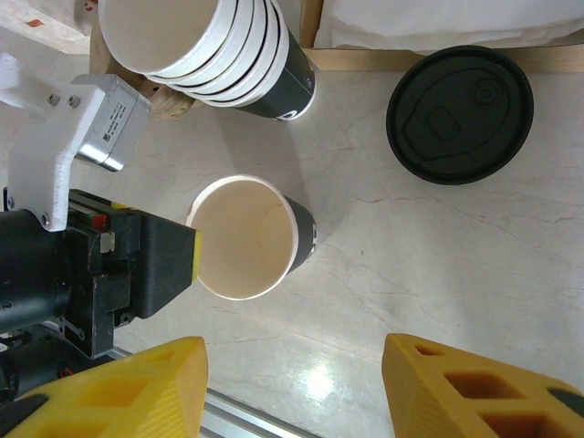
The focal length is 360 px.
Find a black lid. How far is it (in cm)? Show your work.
Location: (461, 109)
Opposite edges: (459, 46), (459, 183)
Span in pixels = 183 - 46 = 137 px
Actual span ≈ 8.6 cm
Distance = focal length · actual span / span in pixels = 360 · 8.6 / 137 = 22.6 cm
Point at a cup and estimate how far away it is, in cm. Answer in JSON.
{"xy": [159, 38], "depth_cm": 19.3}
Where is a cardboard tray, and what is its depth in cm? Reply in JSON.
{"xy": [550, 58], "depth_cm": 24.3}
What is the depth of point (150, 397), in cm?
6.2
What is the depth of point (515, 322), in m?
0.281
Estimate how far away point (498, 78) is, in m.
0.214
